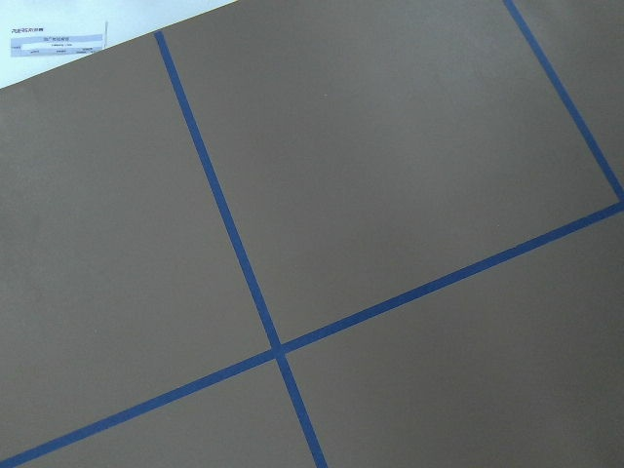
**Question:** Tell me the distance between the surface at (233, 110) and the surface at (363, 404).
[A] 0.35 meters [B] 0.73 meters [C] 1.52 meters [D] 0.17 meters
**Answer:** A

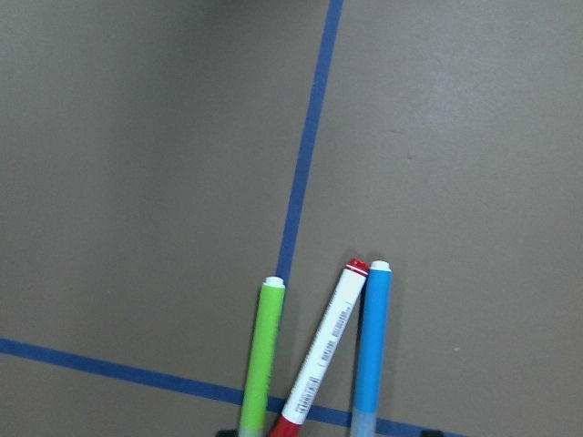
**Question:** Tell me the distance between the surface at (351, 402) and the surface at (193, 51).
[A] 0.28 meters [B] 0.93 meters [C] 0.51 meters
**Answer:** A

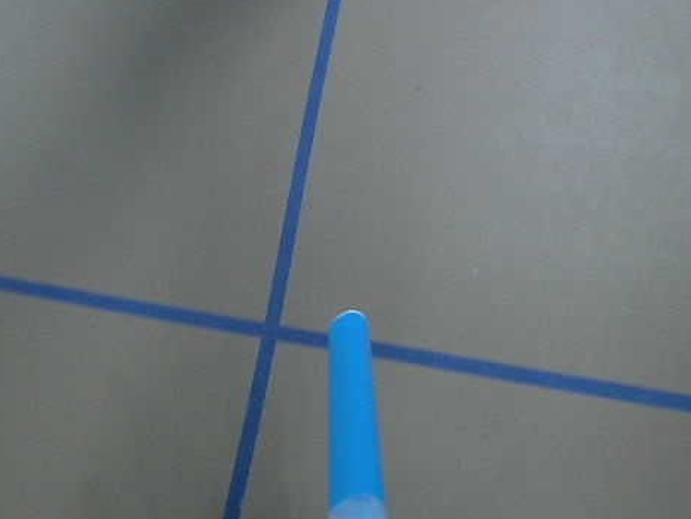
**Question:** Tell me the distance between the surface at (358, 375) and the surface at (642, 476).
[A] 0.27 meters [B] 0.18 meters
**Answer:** A

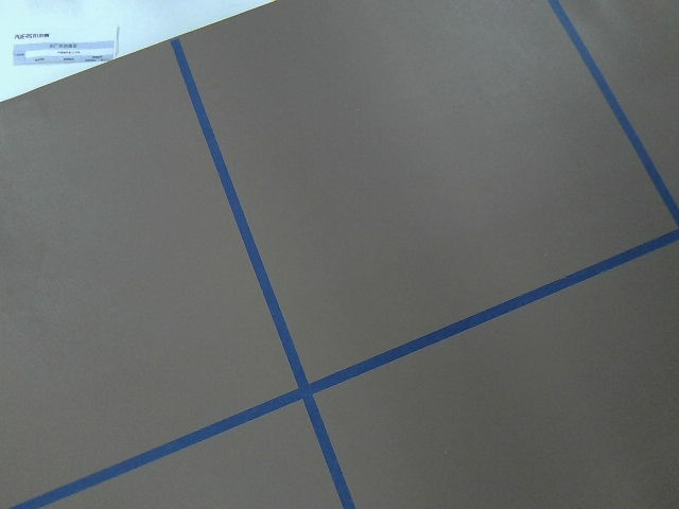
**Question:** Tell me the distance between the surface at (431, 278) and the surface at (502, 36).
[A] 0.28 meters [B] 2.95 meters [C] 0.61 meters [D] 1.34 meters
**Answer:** A

